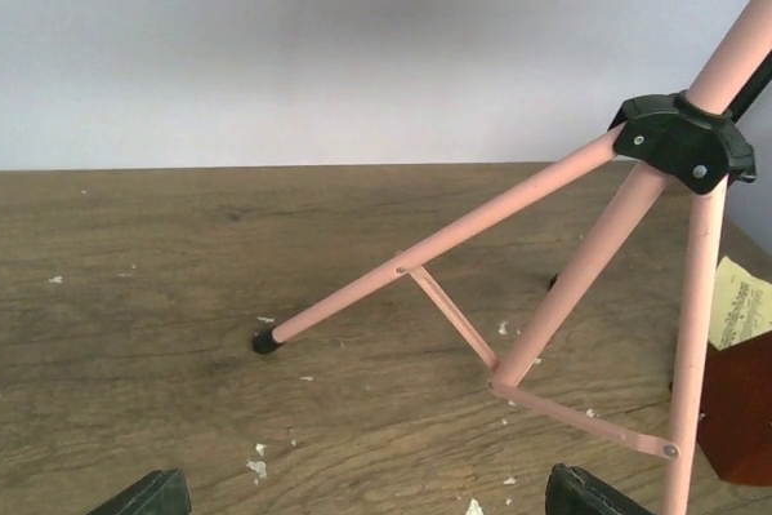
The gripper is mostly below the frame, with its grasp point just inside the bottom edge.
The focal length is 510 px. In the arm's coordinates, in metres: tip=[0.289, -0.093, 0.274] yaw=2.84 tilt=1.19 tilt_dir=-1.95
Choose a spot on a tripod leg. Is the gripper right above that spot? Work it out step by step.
Tripod leg: at (598, 151)
Going straight down, the gripper lands: below the picture
Error right in the picture: about 0.123 m
Error up in the picture: about 0.192 m
Picture right, in the arm's axes = (cos(yaw), sin(yaw)) = (cos(2.84), sin(2.84)) = (-0.955, 0.297)
Picture up, in the arm's axes = (-sin(yaw), cos(yaw)) = (-0.297, -0.955)
Move = error right * picture right + error up * picture up = 0.123 * (-0.955, 0.297) + 0.192 * (-0.297, -0.955) = (-0.174, -0.147) m
New position = tip + move = (0.289, -0.093) + (-0.174, -0.147) = (0.115, -0.240) m
Distance to move = sqrt((-0.174)^2 + (-0.147)^2) = 0.228 m
Lined up (within 0.02 m)? 0.228 >= 0.02, so no
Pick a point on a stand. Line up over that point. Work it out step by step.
Stand: at (682, 136)
Going straight down, the gripper lands: below the picture
Error right in the picture: about 0.152 m
Error up in the picture: about 0.181 m
Picture right, in the arm's axes = (cos(yaw), sin(yaw)) = (cos(2.84), sin(2.84)) = (-0.955, 0.297)
Picture up, in the arm's axes = (-sin(yaw), cos(yaw)) = (-0.297, -0.955)
Move = error right * picture right + error up * picture up = 0.152 * (-0.955, 0.297) + 0.181 * (-0.297, -0.955) = (-0.199, -0.128) m
New position = tip + move = (0.289, -0.093) + (-0.199, -0.128) = (0.090, -0.221) m
Distance to move = sqrt((-0.199)^2 + (-0.128)^2) = 0.237 m
Lined up to begin with (within 0.02 m)? 0.237 >= 0.02, so no
